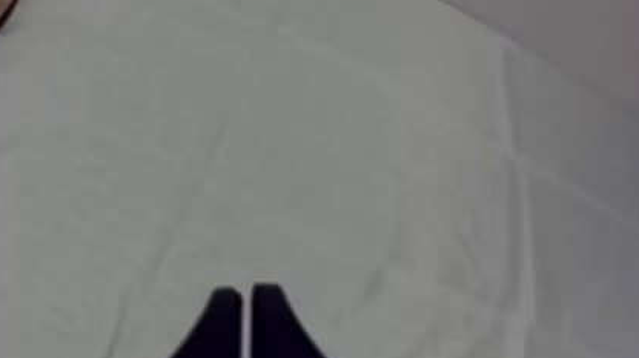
the point at <119, 51> depth estimate - 0.394 m
measured distance the point at <338, 11> to the point at <472, 274> - 0.270 m
range the point at <112, 106> to the point at <346, 246> - 0.169 m
